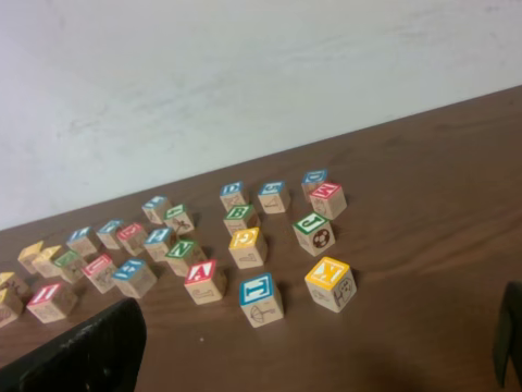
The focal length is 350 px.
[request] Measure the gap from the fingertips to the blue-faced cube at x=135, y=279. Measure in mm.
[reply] 355 mm.
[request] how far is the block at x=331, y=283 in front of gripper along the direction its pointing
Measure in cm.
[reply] 16.3 cm.
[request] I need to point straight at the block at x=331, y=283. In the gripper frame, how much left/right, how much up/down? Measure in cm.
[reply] 1.5 cm to the right / 11.7 cm down.
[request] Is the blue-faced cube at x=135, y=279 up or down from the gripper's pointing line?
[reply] Down.
